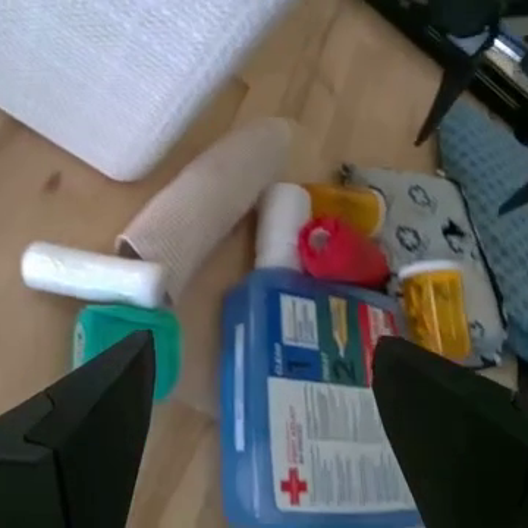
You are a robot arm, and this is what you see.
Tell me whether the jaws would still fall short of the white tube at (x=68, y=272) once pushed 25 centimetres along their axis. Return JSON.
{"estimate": false}
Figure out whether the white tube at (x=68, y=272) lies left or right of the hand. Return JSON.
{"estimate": "left"}
